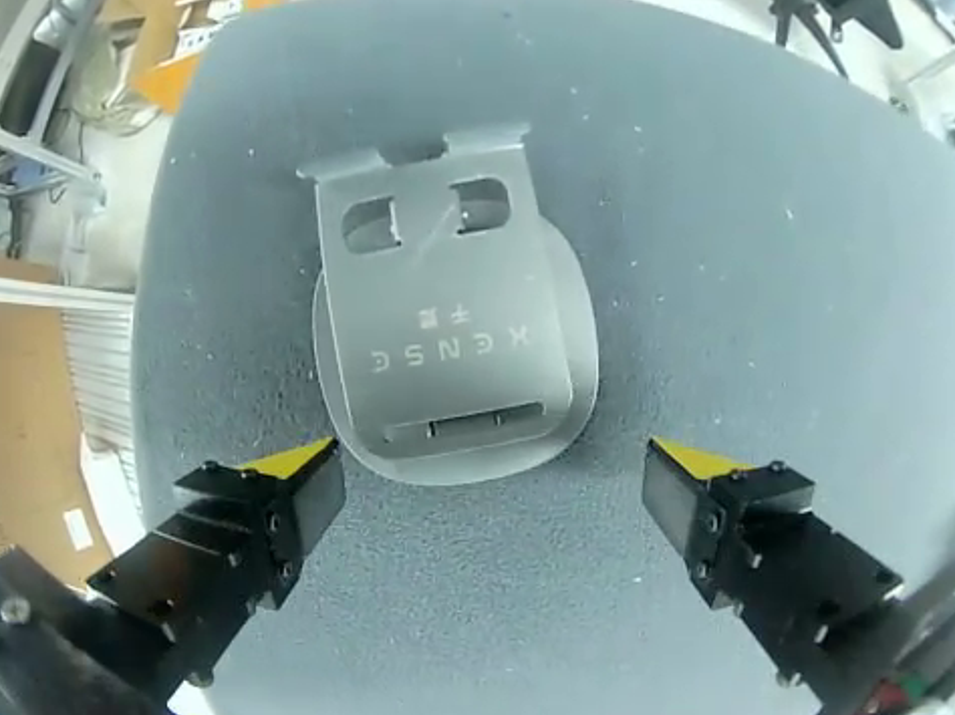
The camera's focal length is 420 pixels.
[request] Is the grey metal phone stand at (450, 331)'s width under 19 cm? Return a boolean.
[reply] true
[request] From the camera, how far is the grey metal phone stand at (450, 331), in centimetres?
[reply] The range from the camera to the grey metal phone stand at (450, 331) is 10.7 cm.
